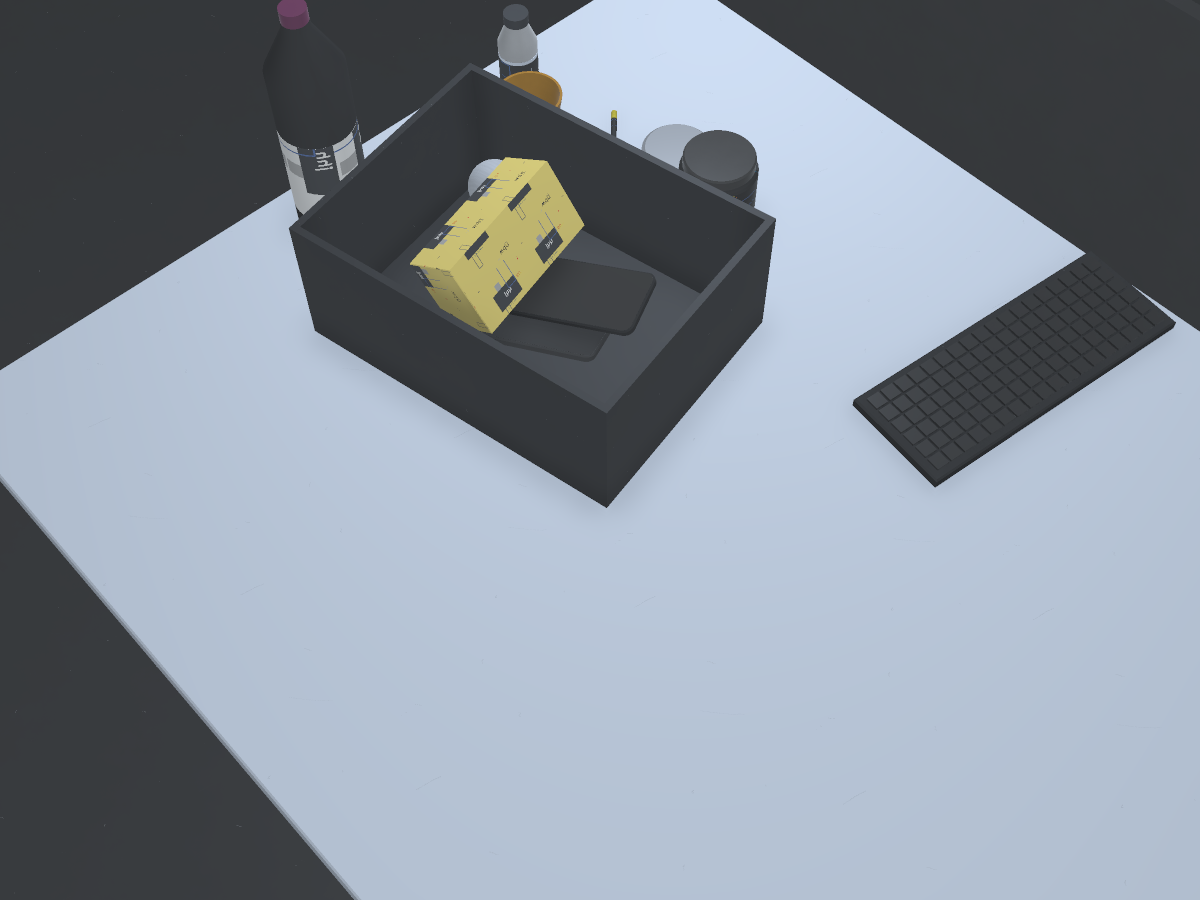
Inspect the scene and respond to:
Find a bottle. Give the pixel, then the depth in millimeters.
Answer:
[311, 106], 1611 millimeters

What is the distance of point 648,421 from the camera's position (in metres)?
1.564

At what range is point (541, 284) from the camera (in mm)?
1602

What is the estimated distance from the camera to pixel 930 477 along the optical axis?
62.88 inches

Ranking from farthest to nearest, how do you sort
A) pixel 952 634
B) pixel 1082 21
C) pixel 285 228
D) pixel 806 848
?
1. pixel 285 228
2. pixel 1082 21
3. pixel 952 634
4. pixel 806 848

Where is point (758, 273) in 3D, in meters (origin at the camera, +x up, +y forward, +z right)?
(0.186, 1.625, 0.167)

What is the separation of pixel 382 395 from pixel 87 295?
1375mm

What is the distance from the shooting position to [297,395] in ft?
5.484

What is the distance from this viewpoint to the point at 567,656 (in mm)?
1497

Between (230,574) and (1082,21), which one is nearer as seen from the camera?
(230,574)

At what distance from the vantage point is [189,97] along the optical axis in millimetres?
3116

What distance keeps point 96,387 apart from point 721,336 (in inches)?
26.78

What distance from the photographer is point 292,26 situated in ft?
5.112

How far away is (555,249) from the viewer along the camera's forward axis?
1581mm

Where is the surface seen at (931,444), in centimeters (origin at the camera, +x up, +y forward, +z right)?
(0.6, 161.2, 34.7)

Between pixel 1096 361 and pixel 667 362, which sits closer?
pixel 667 362

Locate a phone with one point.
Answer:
(588, 296)

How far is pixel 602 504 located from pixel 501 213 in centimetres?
31.4

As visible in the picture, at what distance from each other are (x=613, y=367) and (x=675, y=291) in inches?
5.05
